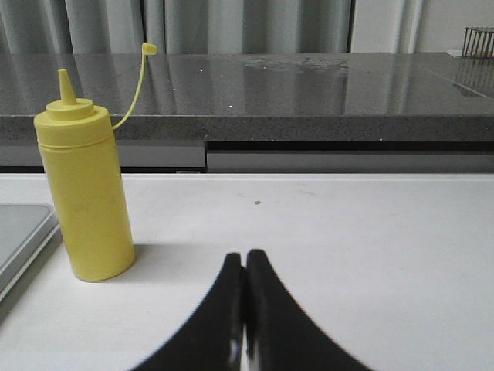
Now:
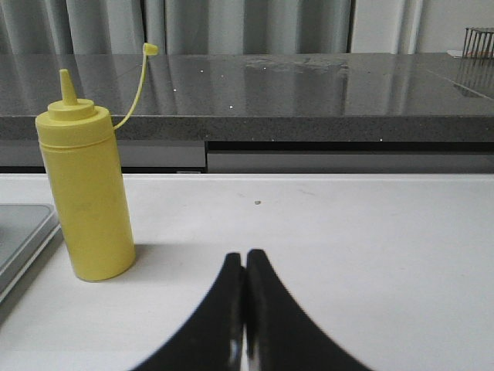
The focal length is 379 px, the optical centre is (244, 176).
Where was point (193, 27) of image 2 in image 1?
[192, 27]
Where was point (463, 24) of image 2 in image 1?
[463, 24]
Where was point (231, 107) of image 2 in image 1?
[230, 106]
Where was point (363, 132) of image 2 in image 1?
[362, 132]
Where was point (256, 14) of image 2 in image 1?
[256, 13]
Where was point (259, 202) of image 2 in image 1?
[259, 202]
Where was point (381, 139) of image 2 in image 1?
[381, 139]
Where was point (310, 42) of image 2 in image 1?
[310, 42]
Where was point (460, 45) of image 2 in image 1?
[460, 44]
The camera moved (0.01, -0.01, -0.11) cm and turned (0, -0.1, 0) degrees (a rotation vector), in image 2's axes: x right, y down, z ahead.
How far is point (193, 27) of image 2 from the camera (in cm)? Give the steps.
Match in image 1: (192, 27)
Lens distortion: small
Without the rotation = (192, 27) rotated by (0, 0.1, 0) degrees = (193, 27)
Disparity in x = 193 - 193 = 0 px, too small to triangulate
Depth by eye ≈ 112.9 cm
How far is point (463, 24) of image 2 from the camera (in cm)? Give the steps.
Match in image 1: (463, 24)
Lens distortion: small
Without the rotation = (463, 24) rotated by (0, 0.1, 0) degrees = (464, 24)
Disparity in x = 464 - 463 = 1 px, too small to triangulate
Depth by eye ≈ 106.7 cm
